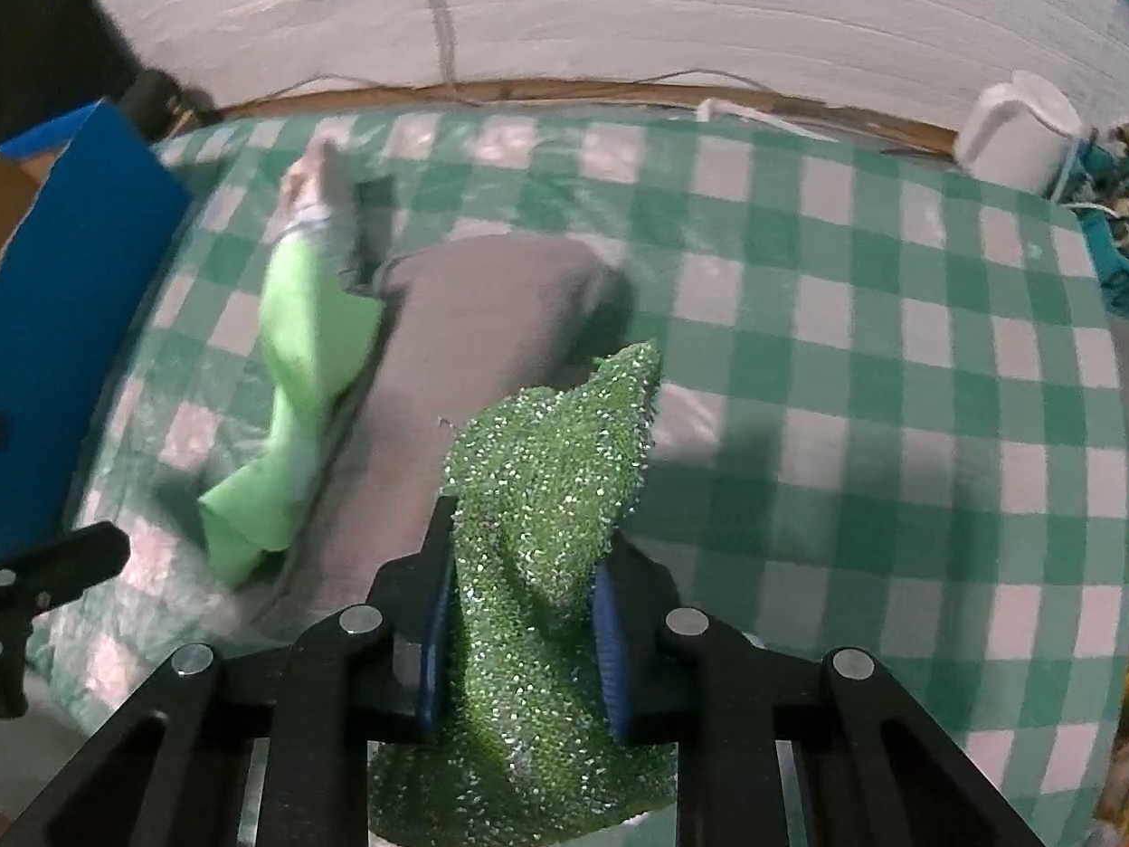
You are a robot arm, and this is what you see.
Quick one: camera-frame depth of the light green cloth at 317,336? 22.6 centimeters
